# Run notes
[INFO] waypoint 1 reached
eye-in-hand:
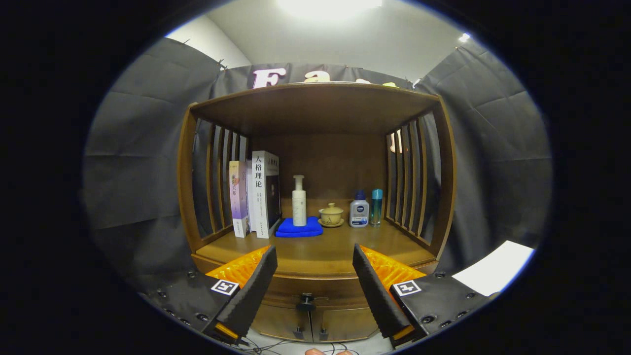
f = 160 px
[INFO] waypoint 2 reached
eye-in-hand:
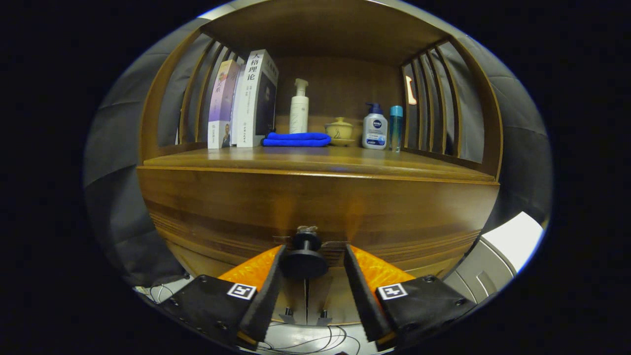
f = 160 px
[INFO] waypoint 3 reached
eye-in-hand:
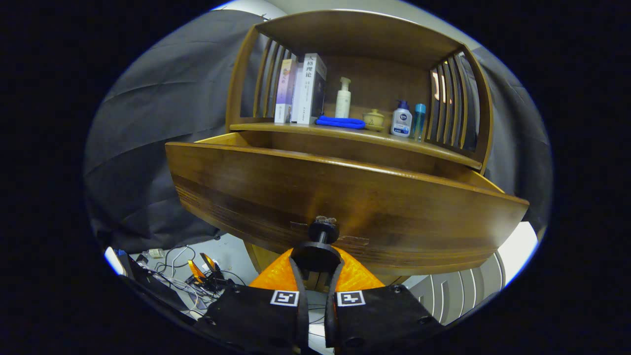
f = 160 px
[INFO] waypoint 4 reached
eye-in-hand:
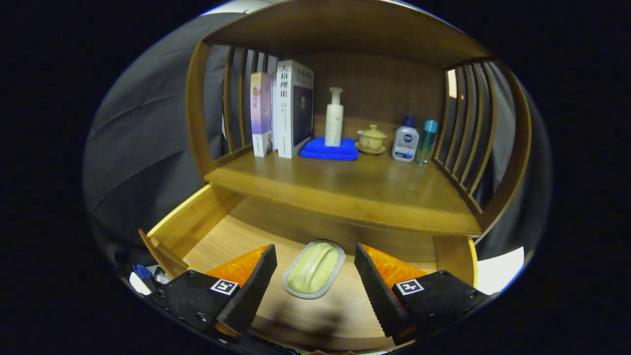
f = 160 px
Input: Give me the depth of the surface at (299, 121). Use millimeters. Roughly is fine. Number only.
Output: 356
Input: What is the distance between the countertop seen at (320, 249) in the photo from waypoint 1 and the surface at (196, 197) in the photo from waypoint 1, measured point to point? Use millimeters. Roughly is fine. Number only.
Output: 919
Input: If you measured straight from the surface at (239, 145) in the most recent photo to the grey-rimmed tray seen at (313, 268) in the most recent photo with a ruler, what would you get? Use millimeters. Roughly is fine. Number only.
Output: 362
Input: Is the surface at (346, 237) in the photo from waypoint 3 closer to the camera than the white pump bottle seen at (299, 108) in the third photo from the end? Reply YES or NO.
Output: YES
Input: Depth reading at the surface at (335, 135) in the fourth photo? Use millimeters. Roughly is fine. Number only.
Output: 391
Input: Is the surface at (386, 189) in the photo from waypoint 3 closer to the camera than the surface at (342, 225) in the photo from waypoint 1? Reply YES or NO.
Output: YES
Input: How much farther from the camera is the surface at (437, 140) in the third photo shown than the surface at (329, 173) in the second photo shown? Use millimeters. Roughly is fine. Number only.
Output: 257
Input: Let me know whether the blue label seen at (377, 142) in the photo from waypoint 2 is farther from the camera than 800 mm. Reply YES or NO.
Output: NO
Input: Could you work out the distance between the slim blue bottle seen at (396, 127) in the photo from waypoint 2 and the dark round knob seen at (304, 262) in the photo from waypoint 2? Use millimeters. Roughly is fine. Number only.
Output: 399
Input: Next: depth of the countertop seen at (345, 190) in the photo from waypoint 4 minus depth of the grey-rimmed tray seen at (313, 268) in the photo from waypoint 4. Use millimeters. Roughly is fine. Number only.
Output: 48
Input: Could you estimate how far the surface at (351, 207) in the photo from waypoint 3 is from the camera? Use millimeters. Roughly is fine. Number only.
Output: 136
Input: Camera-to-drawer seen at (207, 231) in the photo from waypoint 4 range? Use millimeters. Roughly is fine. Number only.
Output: 278
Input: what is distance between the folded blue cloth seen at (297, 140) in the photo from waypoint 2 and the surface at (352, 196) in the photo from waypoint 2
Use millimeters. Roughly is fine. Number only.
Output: 211
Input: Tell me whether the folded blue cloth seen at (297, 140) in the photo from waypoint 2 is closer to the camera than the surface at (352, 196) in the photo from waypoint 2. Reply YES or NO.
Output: NO
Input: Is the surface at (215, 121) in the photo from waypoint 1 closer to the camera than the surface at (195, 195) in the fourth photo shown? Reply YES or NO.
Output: NO
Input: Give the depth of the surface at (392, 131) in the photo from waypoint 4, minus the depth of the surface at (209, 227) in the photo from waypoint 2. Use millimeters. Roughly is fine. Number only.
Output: 282
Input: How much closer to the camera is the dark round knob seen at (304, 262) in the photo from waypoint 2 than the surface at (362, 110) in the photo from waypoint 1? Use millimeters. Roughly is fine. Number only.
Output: 224
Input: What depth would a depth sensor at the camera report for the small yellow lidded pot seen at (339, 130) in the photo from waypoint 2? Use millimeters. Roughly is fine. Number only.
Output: 356
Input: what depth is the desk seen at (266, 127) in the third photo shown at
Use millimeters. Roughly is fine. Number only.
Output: 278
